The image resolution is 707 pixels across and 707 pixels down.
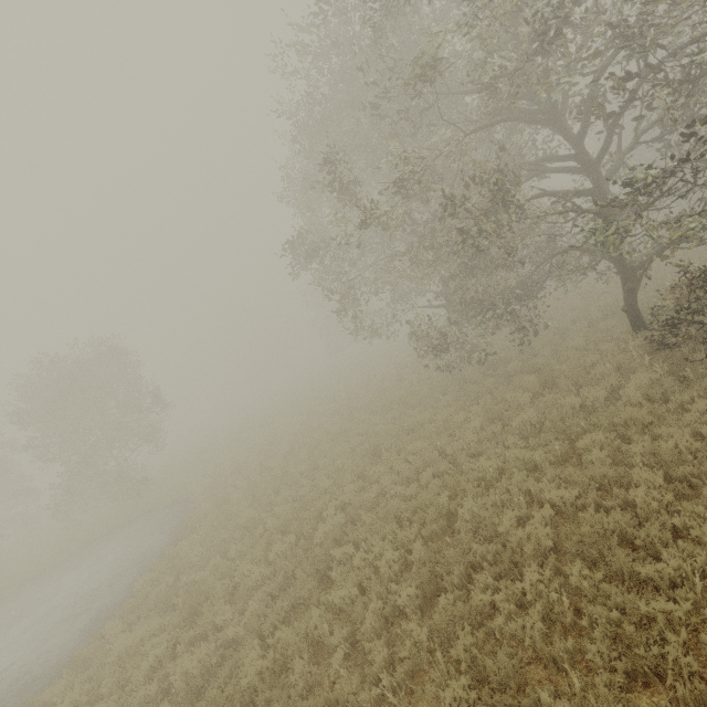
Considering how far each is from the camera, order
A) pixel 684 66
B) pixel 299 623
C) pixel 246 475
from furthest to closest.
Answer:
pixel 246 475 > pixel 684 66 > pixel 299 623

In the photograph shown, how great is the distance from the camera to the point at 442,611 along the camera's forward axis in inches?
225

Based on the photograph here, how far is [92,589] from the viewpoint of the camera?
1441 cm

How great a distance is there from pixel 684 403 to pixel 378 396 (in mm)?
14651

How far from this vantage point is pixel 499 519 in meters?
7.03

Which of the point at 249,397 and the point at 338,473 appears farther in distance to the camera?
the point at 249,397

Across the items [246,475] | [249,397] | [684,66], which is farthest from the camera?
[249,397]

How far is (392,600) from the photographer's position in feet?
21.4

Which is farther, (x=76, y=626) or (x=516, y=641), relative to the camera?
(x=76, y=626)

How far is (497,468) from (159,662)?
30.1 feet

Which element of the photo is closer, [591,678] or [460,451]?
[591,678]

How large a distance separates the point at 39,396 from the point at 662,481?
3157 centimetres

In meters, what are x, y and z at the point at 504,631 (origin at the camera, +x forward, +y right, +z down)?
(5.34, 2.28, 4.20)

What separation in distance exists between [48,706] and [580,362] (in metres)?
17.3

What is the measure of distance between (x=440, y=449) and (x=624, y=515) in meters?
5.63

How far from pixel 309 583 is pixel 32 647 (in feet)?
39.1

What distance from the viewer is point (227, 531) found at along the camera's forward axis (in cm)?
1262

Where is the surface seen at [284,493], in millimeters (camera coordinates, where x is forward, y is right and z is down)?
(12711, -2483, 5025)

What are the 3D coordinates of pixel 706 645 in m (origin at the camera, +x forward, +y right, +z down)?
(4.05, 4.04, 3.35)

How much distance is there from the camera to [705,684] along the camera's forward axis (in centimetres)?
386

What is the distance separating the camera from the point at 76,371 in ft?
73.9

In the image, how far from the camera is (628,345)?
37.3ft

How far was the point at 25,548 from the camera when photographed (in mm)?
26016
